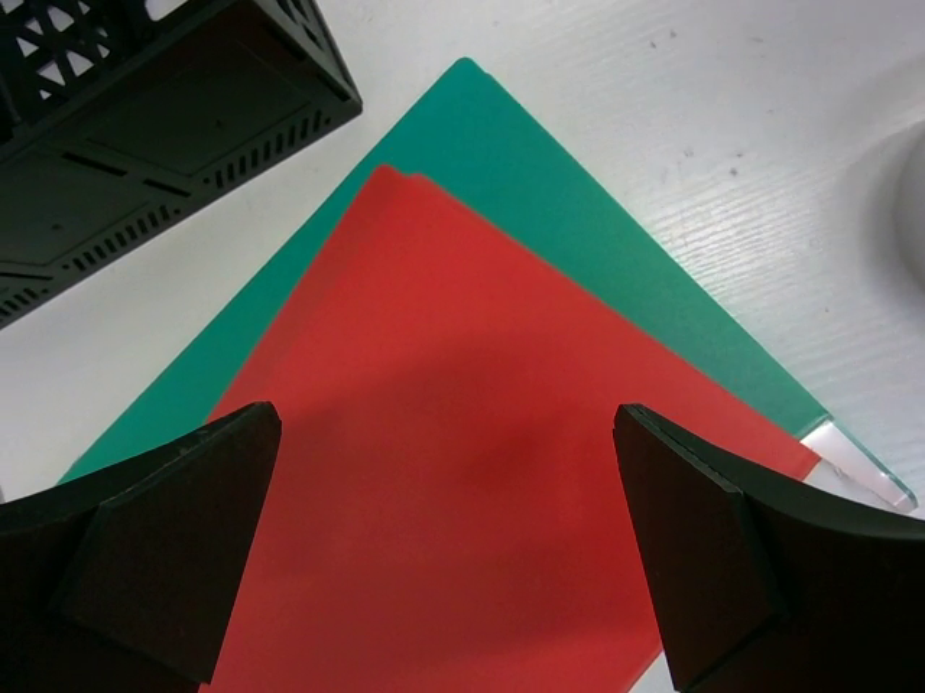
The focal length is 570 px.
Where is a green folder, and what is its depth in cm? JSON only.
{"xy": [467, 136], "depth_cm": 23.3}
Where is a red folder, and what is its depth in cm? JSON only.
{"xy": [444, 547], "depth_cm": 22.4}
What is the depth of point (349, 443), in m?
0.239
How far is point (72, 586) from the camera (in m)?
0.073
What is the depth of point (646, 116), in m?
0.218
